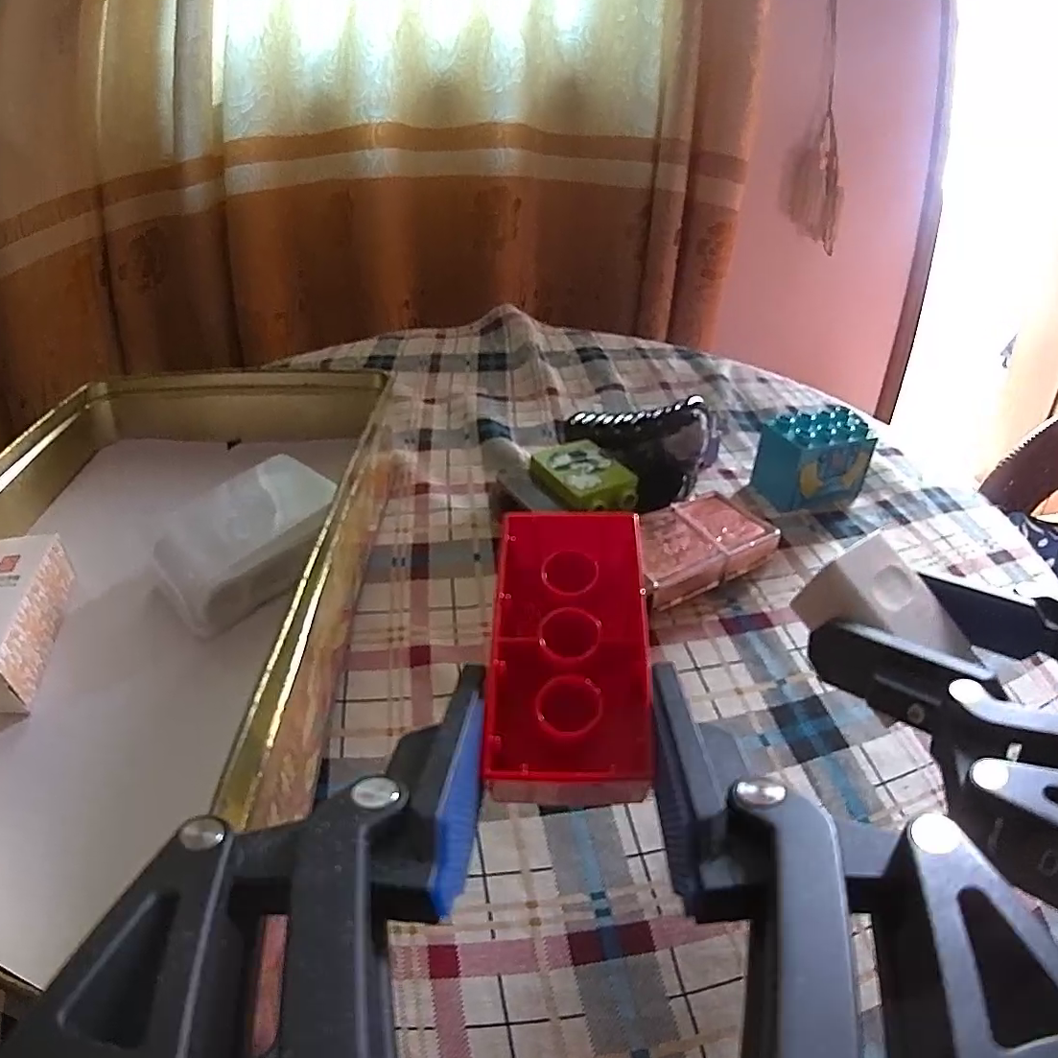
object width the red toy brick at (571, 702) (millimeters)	30
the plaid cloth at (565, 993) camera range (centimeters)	10.8
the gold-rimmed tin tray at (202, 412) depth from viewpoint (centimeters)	27.3
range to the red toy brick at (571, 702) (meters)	0.107
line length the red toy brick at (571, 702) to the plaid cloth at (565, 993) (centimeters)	7.7
